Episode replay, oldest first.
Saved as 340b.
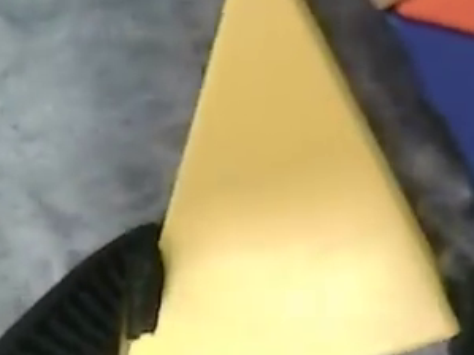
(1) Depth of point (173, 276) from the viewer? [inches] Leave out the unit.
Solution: 4.6
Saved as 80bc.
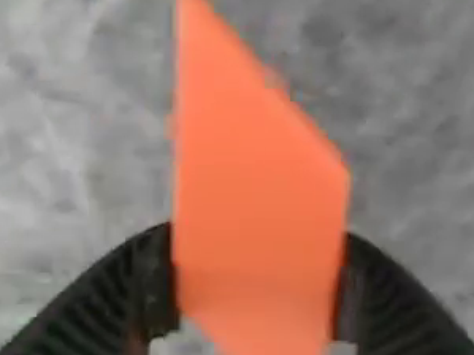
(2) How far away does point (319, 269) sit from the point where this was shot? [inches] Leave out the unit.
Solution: 4.7
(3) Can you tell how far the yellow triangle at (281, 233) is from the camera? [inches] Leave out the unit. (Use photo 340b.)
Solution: 4.3
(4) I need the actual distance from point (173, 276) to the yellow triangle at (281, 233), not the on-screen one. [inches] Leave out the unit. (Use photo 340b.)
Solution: 0.8
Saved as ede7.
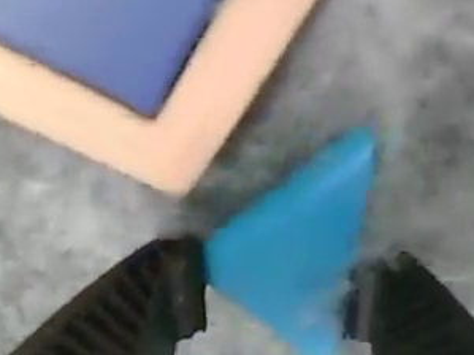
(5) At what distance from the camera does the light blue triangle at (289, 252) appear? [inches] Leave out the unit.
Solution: 4.5
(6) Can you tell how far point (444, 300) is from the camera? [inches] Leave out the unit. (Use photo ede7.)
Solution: 4.2
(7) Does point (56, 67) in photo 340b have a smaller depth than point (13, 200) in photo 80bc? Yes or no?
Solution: Yes
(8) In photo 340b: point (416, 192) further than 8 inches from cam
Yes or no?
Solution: No
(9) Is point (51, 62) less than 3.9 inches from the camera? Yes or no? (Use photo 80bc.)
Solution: No
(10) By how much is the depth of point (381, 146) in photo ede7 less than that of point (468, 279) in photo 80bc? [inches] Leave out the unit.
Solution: 1.4
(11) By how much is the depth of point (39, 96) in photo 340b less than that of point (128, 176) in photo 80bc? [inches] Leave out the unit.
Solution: 1.1
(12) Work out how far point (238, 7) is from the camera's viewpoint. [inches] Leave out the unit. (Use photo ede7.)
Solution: 3.6
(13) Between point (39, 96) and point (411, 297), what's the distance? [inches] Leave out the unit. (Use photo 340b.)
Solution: 2.6
